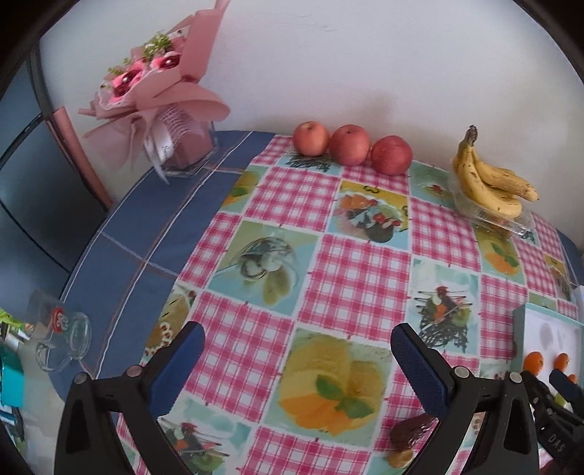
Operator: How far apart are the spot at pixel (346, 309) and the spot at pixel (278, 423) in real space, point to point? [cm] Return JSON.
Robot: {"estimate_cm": 15}
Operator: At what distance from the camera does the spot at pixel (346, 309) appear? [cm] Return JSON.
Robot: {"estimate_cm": 25}
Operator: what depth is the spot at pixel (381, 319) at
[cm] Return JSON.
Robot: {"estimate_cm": 24}
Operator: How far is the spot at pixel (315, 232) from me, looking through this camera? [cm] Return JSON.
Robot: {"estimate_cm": 31}
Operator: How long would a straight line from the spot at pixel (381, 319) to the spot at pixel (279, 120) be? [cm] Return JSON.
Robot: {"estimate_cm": 46}
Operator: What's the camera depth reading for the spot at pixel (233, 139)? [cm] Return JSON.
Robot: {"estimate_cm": 47}
